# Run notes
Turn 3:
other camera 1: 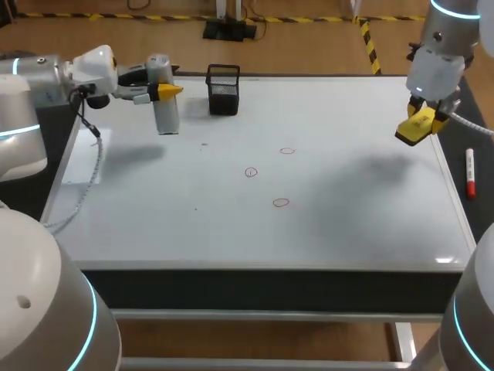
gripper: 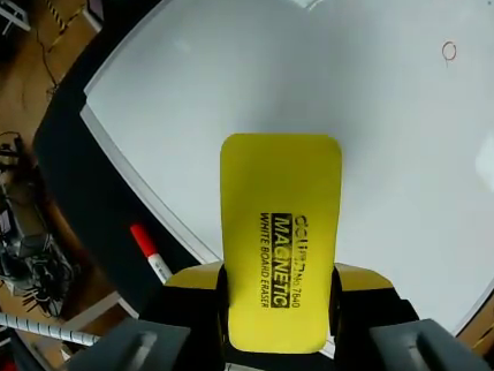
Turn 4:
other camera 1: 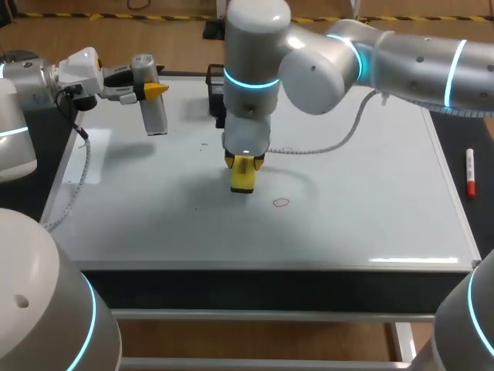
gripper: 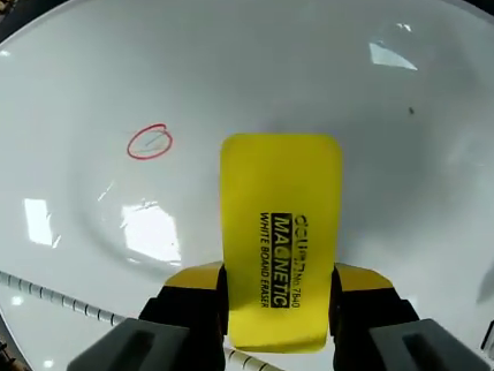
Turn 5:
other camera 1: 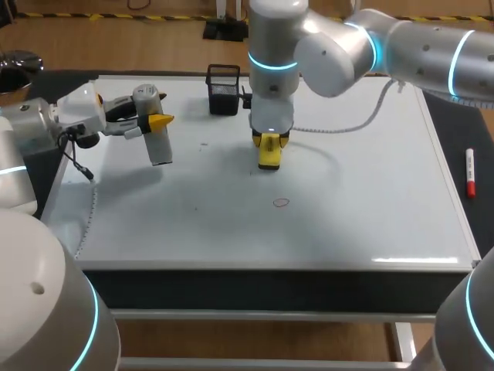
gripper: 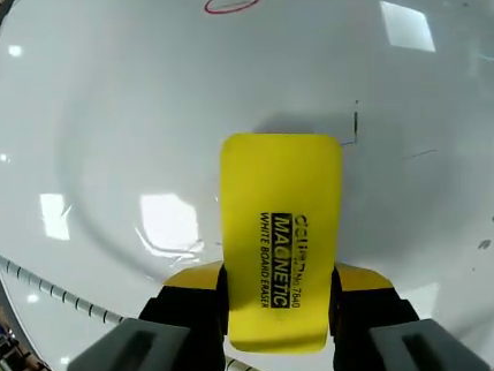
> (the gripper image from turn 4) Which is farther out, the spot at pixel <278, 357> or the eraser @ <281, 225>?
The spot at pixel <278, 357>.
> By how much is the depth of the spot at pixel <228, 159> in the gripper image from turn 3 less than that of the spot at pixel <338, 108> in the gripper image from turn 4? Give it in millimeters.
46 mm.
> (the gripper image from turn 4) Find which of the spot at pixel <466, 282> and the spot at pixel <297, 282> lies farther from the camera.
The spot at pixel <466, 282>.
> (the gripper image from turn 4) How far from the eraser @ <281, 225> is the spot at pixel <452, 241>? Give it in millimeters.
166 mm.
